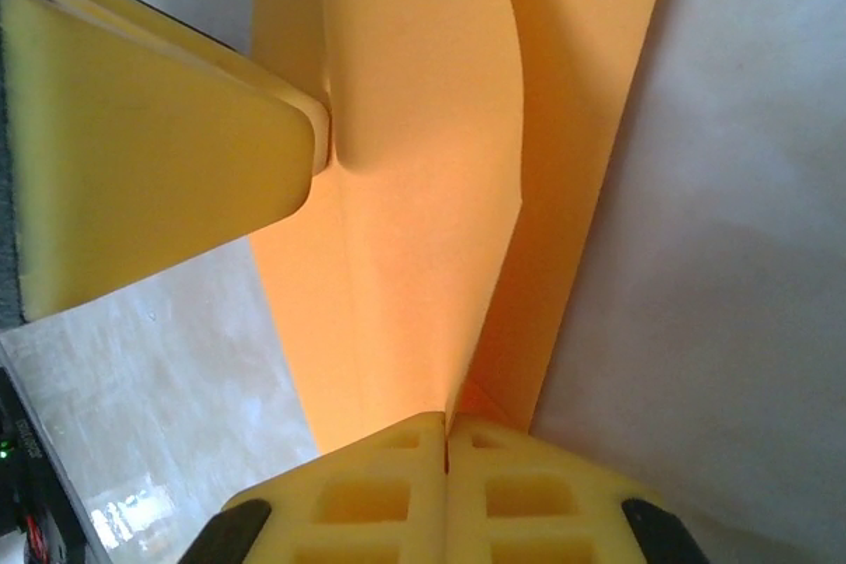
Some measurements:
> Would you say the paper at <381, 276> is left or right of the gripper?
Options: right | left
left
